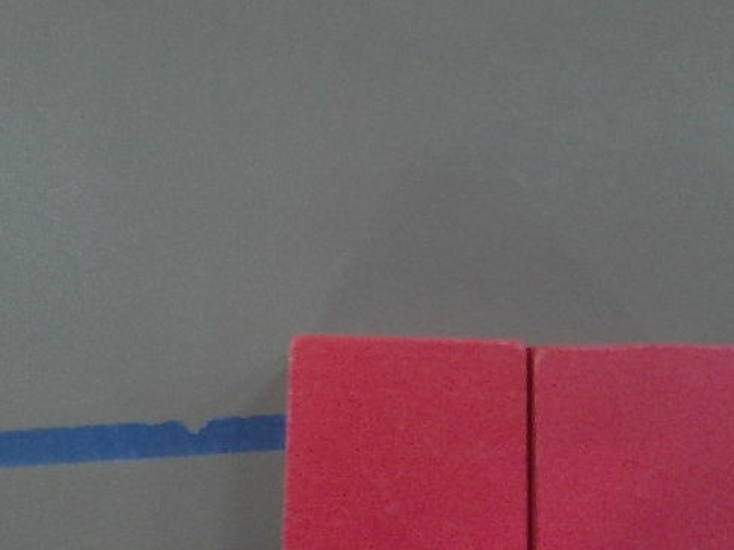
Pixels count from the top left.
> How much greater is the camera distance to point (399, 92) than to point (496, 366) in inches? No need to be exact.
roughly 2in
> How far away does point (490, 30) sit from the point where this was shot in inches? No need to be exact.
roughly 8in
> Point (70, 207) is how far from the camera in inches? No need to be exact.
roughly 8in
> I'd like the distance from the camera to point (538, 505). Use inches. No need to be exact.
roughly 6in
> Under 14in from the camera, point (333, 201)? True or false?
true
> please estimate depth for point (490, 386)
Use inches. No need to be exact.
roughly 6in
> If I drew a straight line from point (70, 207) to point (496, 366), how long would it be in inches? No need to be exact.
roughly 5in
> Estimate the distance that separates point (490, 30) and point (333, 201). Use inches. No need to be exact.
roughly 3in
